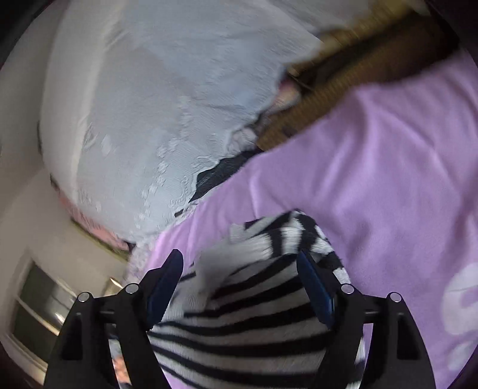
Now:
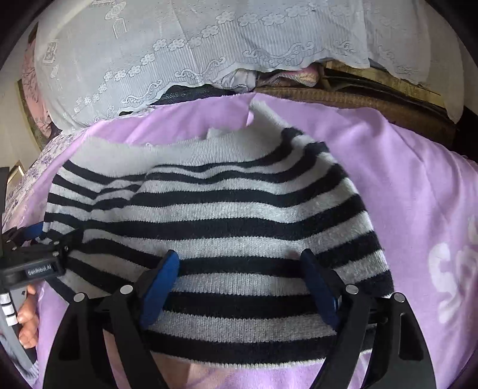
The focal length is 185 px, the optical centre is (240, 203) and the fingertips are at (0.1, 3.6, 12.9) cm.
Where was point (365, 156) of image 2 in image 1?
[357, 191]
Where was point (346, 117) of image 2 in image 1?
[331, 135]
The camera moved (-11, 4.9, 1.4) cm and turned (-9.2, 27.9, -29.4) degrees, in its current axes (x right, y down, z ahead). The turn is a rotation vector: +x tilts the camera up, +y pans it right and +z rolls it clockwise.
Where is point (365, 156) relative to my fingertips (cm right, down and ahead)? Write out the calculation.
Same point in image 1: (357, 191)
Lens distortion: too large to triangulate
Depth ≈ 16.5 cm
Right of the camera ≈ 13.8 cm
Down from the camera ≈ -5.1 cm
Offset = (right, down, depth) - fingertips = (13.8, -5.1, 16.5) - (0.1, 3.6, 12.9) = (13.7, -8.7, 3.6) cm
Would the fingertips close on that exact spot? no
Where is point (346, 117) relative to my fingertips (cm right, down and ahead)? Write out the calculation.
Same point in image 1: (331, 135)
Lens distortion: too large to triangulate
Depth ≈ 21.6 cm
Right of the camera ≈ 15.4 cm
Down from the camera ≈ -12.5 cm
Offset = (right, down, depth) - fingertips = (15.4, -12.5, 21.6) - (0.1, 3.6, 12.9) = (15.3, -16.1, 8.7) cm
Would the fingertips close on that exact spot? no
